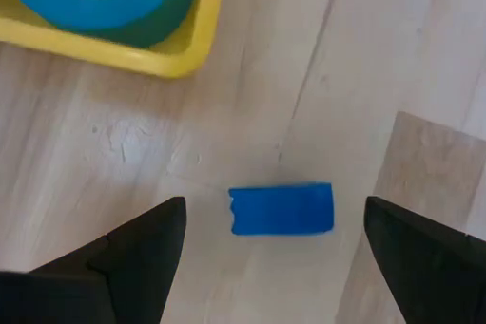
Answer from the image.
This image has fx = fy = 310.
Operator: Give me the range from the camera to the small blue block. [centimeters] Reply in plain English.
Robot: I'd say 10.8 cm.
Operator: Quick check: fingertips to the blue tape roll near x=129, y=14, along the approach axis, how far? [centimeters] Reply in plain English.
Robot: 1.1 cm from the fingertips.
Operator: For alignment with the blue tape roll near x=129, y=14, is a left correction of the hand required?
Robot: Yes
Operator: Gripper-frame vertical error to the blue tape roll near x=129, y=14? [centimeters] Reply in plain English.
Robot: Move 6.4 cm up.
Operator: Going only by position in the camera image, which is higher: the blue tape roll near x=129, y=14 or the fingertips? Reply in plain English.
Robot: In the camera image, the blue tape roll near x=129, y=14 appears higher than the fingertips.
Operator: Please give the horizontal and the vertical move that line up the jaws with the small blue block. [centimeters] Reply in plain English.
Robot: Go 0.4 cm right and 0.1 cm up.
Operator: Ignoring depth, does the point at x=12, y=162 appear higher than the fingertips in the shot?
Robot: Yes.
